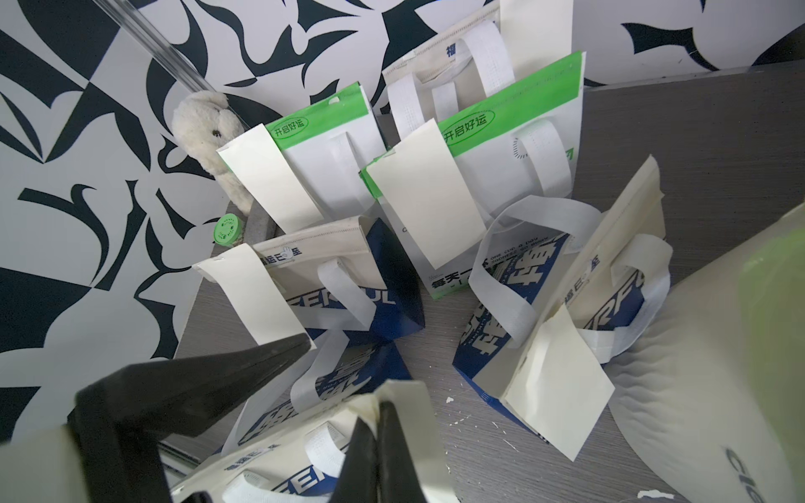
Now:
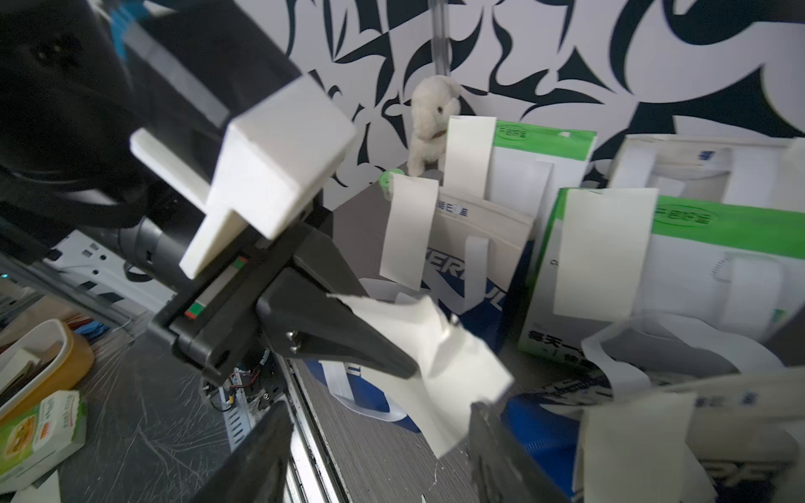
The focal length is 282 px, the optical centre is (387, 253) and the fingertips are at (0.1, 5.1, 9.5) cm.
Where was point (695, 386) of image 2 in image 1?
[561, 293]
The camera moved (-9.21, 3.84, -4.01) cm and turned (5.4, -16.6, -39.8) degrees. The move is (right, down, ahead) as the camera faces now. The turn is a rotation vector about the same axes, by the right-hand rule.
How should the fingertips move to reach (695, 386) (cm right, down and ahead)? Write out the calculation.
In image 1: (561, 293)
Lens distortion: small
With the camera's turn undone = (561, 293) rotated by (-5.4, 16.6, 39.8) degrees = (602, 497)
Parallax in y = 497 - 386 = 111 px
Pixels from centre = 497 - 253 = 244 px
Depth = (focal length * move down - pixels from centre * move ahead) / parallax = (282 * 3.84 - 244 * (-4.01)) / 111 = (1082.88 - (-978.44)) / 111 = 2061.32 / 111 = 18.6 cm
Right of the camera ~ 20.4 cm
Down from the camera ~ 8.2 cm
From the fingertips = (right, down, depth) - fingertips = (20.4, 8.2, 18.6) - (0.1, 5.1, 9.5) = (20.3, 3.1, 9.1) cm
Would closing now pinch that exact spot? no
